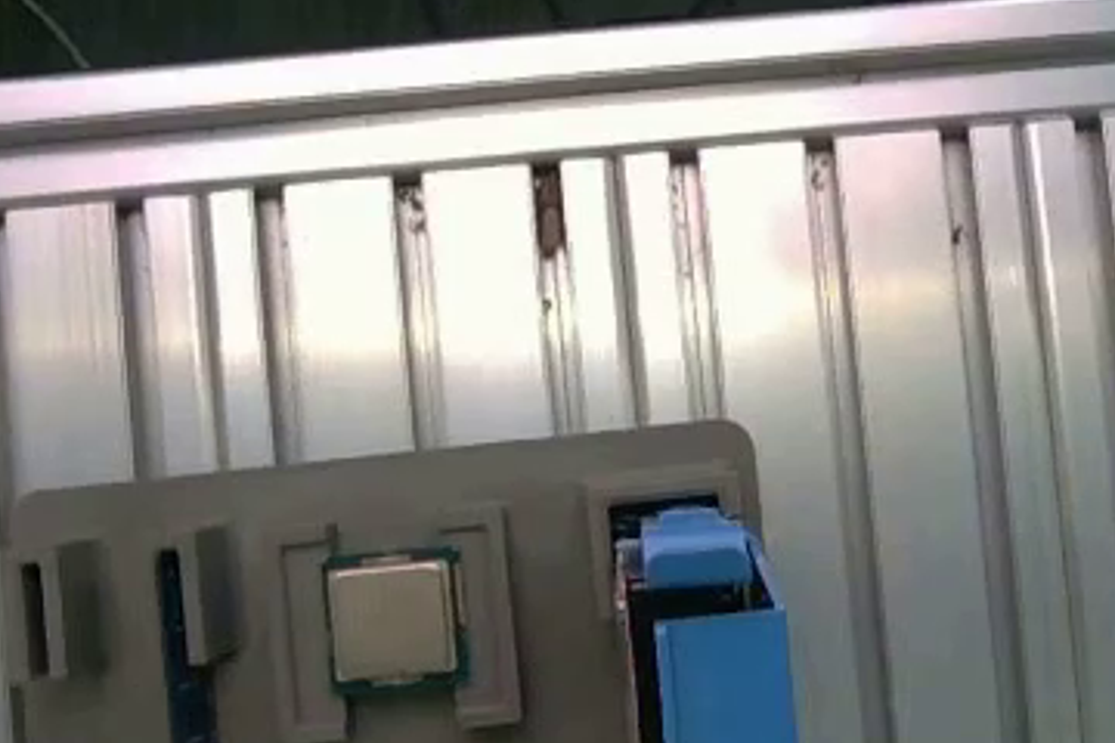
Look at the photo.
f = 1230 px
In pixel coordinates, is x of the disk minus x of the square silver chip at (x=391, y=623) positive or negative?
positive

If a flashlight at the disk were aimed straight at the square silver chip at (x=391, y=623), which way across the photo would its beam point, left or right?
left

